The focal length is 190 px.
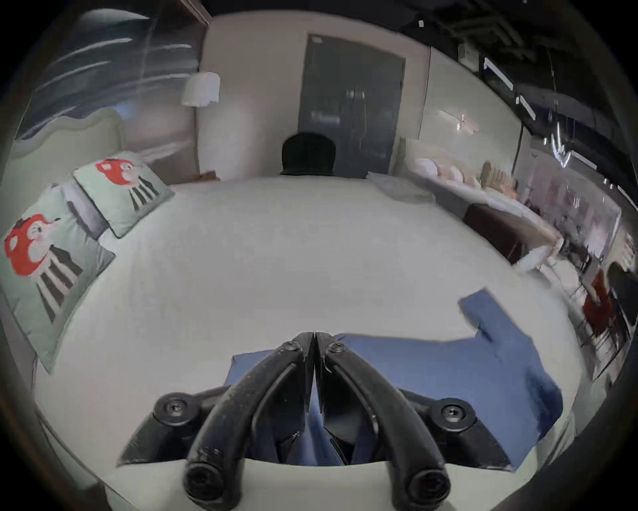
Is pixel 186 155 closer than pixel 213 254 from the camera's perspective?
No

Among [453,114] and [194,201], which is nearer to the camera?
[194,201]

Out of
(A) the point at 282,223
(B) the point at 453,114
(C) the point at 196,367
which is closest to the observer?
(C) the point at 196,367

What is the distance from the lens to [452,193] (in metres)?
1.63

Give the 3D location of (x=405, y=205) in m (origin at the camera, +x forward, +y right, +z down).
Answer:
(0.831, 0.414, -0.241)

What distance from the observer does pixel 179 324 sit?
248 millimetres

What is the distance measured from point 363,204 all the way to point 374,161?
2.26m

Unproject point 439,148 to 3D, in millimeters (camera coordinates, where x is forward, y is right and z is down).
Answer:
(2357, 1949, -1728)

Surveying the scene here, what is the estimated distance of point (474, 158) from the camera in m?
2.63

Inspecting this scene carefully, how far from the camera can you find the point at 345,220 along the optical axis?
23.84 inches

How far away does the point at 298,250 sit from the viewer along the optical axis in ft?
1.47

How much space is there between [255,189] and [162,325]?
0.71m

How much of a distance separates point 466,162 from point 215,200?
3.91 m

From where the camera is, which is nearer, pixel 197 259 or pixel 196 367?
pixel 196 367

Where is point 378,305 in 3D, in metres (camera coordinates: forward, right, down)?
(0.329, 0.108, 0.093)

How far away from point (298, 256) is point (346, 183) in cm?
73.2

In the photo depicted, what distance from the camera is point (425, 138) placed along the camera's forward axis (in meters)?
2.36

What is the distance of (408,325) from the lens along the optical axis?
0.966 ft

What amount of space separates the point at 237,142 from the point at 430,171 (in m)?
2.58

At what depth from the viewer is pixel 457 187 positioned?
1.82m

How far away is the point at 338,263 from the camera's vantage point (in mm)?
420

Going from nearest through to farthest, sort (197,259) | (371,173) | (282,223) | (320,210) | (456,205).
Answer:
(197,259), (282,223), (320,210), (371,173), (456,205)

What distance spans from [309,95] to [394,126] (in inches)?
51.07
